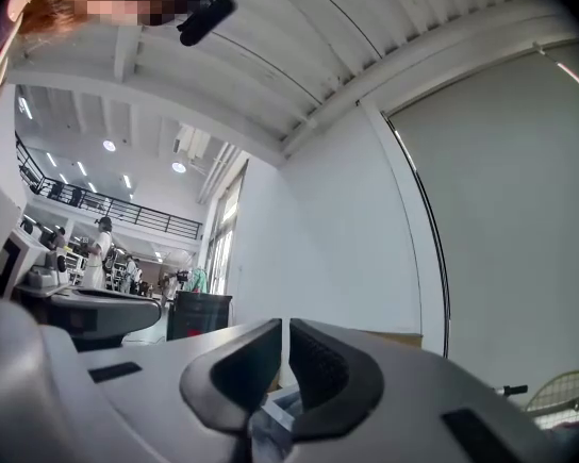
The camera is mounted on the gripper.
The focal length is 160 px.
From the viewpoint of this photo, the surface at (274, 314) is one hundred twenty-six centimetres away.
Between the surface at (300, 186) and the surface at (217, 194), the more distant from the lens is the surface at (217, 194).
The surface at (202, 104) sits one hundred twenty-three centimetres from the camera.
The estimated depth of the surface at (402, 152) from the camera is seventy-eight centimetres.
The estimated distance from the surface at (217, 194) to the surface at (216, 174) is eighty-three centimetres.
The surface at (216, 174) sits four hundred fifty-eight centimetres from the camera.
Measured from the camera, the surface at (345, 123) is one hundred twenty-six centimetres away.
